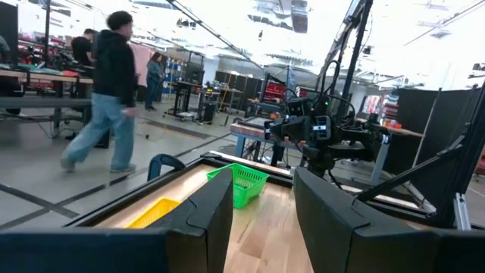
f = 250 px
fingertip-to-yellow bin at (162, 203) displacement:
left by 15.2 cm, down by 19.4 cm and forward by 26.2 cm
